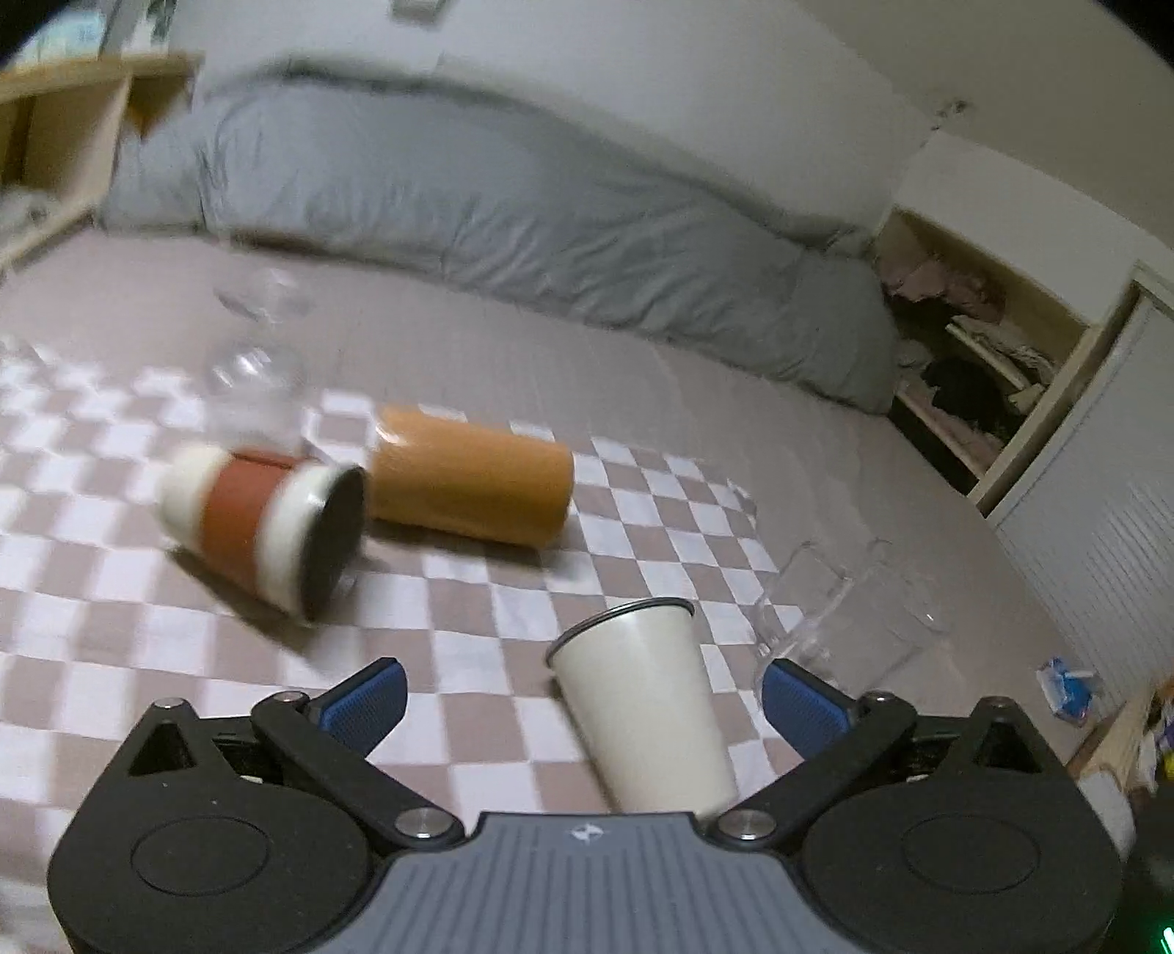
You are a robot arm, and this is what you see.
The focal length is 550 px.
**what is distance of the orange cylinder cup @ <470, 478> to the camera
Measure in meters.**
0.308 m.

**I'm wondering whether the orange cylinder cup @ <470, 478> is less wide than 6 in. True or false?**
True.

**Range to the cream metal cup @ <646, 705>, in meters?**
0.243 m.

